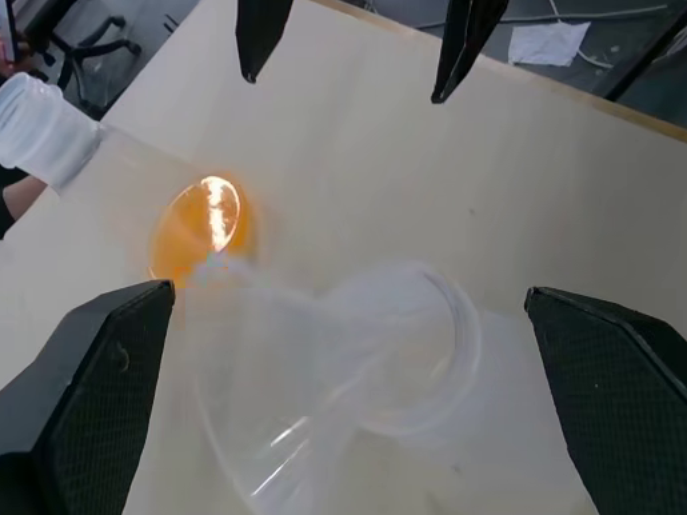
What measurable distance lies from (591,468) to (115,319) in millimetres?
74

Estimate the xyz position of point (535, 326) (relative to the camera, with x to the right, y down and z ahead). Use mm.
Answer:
(37, 13, 102)

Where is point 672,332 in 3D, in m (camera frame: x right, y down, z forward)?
(0.045, 0.010, 0.074)

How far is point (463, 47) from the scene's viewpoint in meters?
0.168

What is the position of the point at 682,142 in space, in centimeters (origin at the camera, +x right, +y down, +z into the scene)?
(16.6, -5.7, 26.8)

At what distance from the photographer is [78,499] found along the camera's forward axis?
0.059 meters

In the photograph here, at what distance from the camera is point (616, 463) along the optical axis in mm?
75

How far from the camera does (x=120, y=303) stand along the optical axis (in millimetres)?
77

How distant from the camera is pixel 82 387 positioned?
60mm

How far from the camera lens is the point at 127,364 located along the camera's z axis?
0.073 meters

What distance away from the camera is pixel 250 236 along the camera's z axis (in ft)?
1.275

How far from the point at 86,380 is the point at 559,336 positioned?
76 mm

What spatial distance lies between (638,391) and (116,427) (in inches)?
2.74

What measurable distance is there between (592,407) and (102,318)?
0.074 metres

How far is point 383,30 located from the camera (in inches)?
16.67

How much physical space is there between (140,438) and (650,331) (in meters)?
0.075

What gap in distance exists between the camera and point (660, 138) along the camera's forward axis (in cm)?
27.4

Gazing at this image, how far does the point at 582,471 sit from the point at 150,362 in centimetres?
7.1
